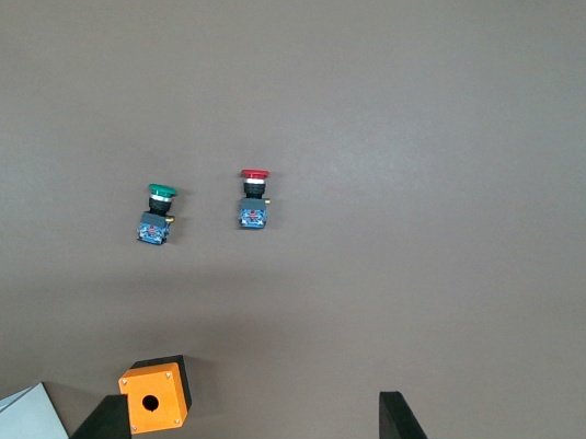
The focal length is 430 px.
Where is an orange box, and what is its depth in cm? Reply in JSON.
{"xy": [154, 385], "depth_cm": 55.7}
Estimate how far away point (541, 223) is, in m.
0.594
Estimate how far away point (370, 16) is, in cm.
56.6
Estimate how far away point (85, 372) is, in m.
0.619
